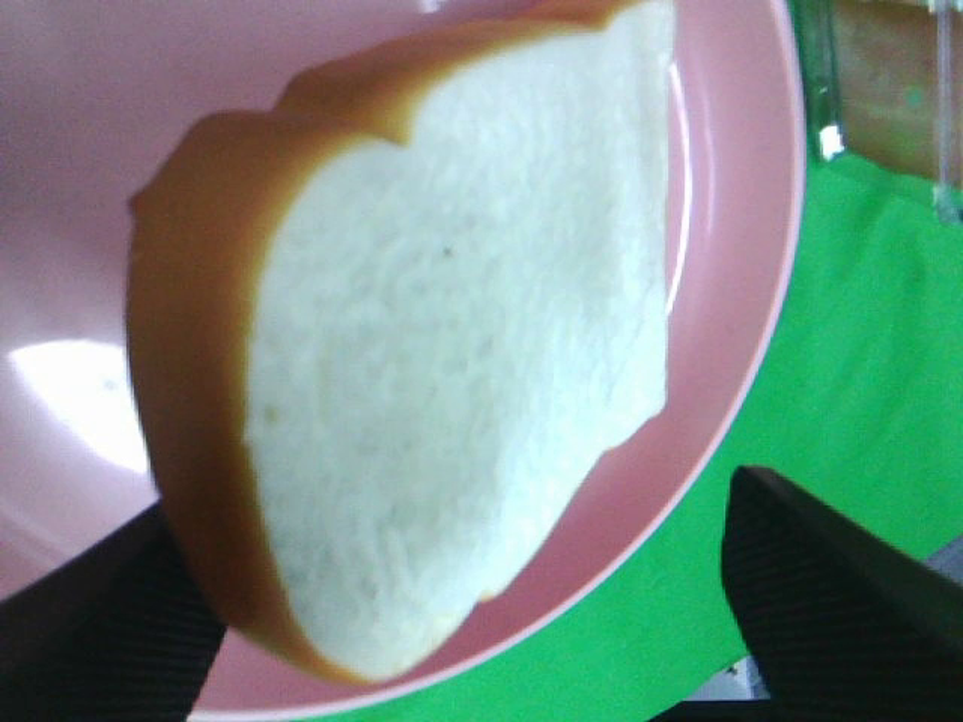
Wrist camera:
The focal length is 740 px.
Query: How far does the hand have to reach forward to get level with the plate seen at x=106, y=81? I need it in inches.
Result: 1.4 inches
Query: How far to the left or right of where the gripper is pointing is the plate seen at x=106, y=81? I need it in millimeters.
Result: left by 64 millimeters
